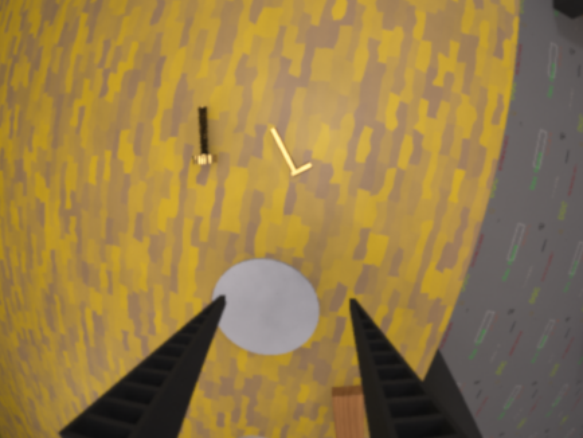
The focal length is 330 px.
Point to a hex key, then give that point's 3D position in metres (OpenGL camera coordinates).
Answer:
[288, 156], at (-0.003, 0.047, -0.249)

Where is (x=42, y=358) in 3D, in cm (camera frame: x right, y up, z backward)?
(-33.8, -18.2, -33.5)

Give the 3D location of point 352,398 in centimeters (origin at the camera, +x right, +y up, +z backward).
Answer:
(5.6, -16.7, -27.7)

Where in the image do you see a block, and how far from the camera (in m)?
(348,414), 0.281 m

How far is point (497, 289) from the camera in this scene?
1.092m

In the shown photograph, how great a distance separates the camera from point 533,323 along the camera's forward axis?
1106 millimetres

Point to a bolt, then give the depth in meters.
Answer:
[203, 139], 0.244 meters

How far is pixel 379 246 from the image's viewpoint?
26.2cm

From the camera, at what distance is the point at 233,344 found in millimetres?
294

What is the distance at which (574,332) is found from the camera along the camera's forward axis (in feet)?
3.599

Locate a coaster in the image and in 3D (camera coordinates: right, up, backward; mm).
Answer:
(267, 305), at (-20, -73, -277)

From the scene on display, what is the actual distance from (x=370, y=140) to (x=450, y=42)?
108 mm

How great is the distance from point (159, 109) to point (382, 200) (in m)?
0.197

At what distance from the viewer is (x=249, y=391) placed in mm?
306

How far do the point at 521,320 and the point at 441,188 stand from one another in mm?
1276

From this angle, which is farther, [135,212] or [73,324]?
[73,324]

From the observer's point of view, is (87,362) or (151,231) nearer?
(151,231)

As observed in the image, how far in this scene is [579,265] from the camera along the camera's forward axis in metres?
1.034

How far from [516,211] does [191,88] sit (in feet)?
3.897

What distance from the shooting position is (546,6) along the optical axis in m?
0.836
